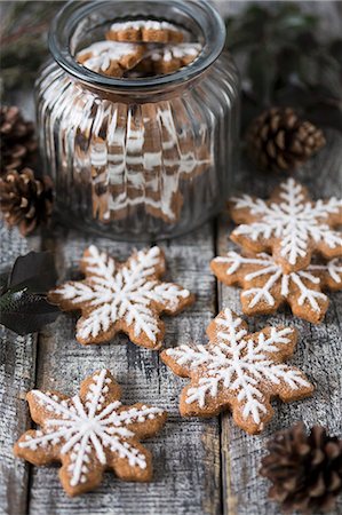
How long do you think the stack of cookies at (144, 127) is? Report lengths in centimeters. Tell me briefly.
The length of the stack of cookies at (144, 127) is about 12cm.
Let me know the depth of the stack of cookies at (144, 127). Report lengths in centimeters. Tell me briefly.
The range from the camera to the stack of cookies at (144, 127) is 80cm.
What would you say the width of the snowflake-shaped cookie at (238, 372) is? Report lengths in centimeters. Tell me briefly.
The width across the snowflake-shaped cookie at (238, 372) works out to 8cm.
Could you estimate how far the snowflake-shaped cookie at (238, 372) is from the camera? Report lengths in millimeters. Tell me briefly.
Along the camera's viewing axis, the snowflake-shaped cookie at (238, 372) is 760mm out.
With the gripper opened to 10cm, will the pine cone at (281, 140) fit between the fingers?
Yes
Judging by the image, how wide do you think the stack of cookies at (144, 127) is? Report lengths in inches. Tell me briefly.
Measured across, the stack of cookies at (144, 127) comes to 3in.
